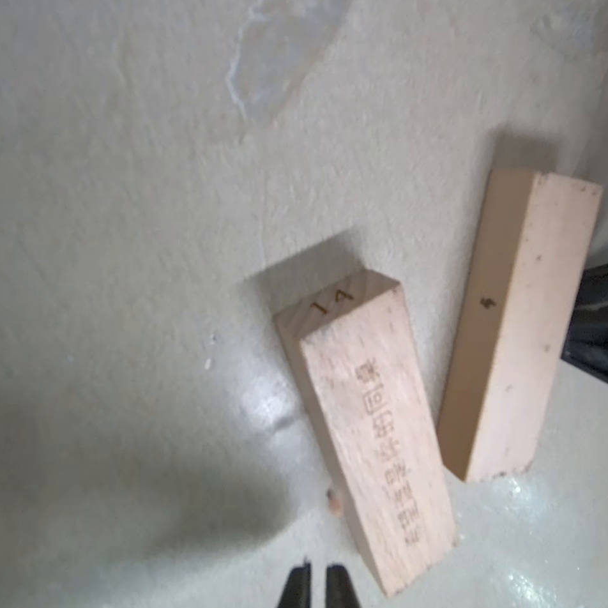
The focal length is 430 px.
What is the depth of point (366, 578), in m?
0.125
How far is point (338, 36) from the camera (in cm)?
8.4
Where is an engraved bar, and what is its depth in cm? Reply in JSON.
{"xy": [375, 423], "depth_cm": 9.3}
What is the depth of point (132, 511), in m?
0.091
